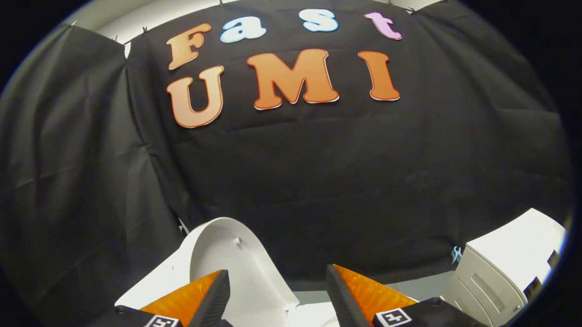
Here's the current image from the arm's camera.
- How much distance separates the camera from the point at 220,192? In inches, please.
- 37.5 inches
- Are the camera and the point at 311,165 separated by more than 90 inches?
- nope
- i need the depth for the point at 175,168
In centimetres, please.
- 95.1 centimetres
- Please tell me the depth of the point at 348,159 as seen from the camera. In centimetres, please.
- 89.8 centimetres
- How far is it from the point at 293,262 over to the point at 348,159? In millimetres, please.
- 686 millimetres
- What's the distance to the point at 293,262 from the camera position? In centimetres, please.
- 98.9 centimetres
